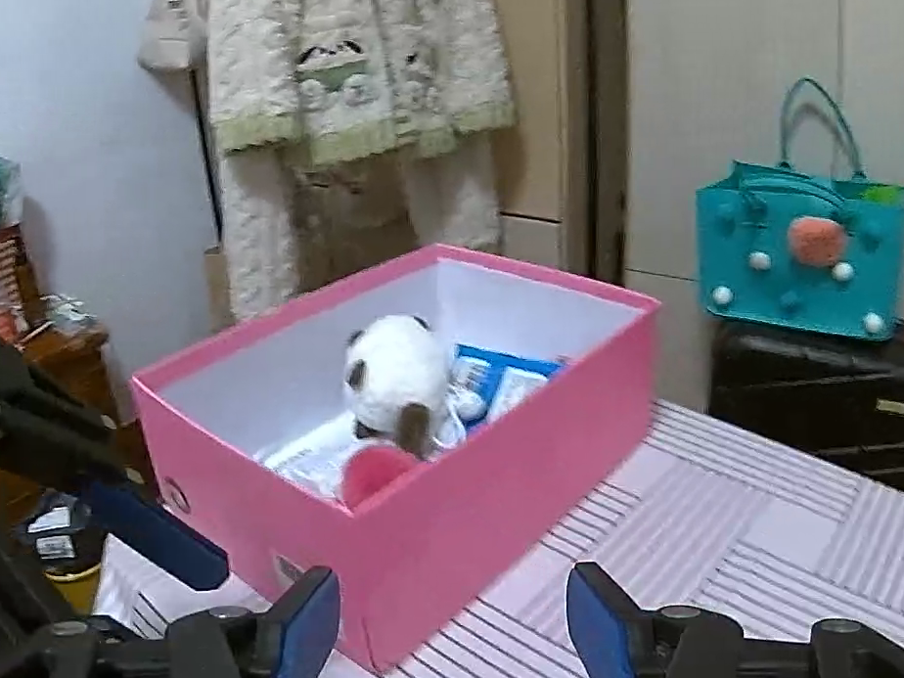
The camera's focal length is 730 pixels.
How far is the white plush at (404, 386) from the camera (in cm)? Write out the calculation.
Physical span ≈ 6.7 cm
Edge pixels: (346, 386), (448, 386)
Span in the image = 448 - 346 = 102 px
Distance = focal length * physical span / span in the image = 730 * 6.7 / 102 = 48.0 cm
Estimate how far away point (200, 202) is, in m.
1.612
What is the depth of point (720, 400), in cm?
102.9
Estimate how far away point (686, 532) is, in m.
0.441
